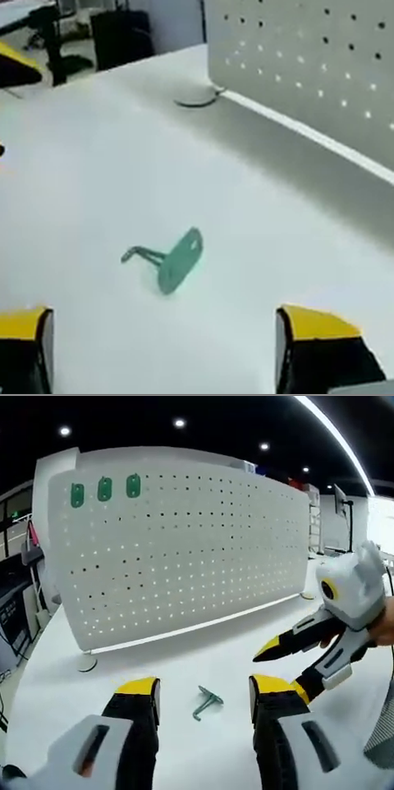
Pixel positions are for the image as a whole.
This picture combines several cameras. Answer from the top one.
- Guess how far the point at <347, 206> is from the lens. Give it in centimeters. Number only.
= 23.9
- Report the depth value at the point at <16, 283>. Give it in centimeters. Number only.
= 19.0
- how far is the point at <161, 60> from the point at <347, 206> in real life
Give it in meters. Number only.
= 0.407
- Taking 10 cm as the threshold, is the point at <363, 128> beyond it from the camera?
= Yes.
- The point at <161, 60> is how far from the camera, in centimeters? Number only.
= 51.9
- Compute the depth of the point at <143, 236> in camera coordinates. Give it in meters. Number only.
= 0.225
